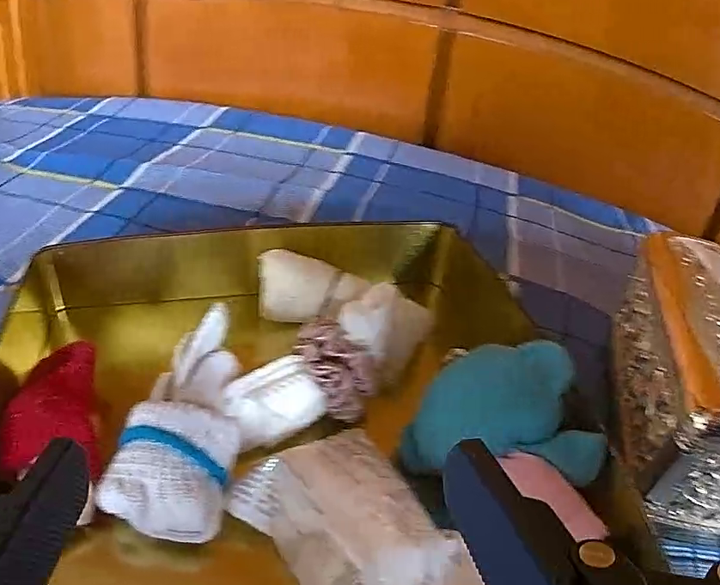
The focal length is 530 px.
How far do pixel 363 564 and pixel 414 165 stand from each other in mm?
440

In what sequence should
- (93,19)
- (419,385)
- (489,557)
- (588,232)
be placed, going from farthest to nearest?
(93,19), (588,232), (419,385), (489,557)

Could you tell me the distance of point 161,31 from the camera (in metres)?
0.589

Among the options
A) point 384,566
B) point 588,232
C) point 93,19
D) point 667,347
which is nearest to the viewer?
point 384,566

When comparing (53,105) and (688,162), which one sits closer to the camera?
(688,162)

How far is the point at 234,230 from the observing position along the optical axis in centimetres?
31.6

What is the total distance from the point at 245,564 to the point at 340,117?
1.718 ft

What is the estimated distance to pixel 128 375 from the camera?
10.98 inches

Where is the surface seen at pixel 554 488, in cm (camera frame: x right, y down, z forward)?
(8.7, 8.3, 20.6)

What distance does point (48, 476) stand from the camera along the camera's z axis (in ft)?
0.271

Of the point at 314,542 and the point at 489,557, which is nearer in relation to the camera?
the point at 489,557

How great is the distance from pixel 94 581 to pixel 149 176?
379mm

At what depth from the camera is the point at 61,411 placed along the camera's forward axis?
20.0 centimetres

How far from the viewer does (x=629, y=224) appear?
52.4cm

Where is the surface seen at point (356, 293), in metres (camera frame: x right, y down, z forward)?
(-0.002, 0.001, 0.294)

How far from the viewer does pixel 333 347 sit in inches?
10.08

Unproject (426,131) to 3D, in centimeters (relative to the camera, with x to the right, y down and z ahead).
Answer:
(8.2, -18.7, 59.6)

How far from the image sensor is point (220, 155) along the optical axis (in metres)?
0.509

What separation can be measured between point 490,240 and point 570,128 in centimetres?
21.7

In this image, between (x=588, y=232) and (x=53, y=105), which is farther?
(x=53, y=105)

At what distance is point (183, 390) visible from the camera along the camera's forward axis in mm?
220

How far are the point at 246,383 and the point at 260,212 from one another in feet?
0.706

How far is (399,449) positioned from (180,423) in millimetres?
116
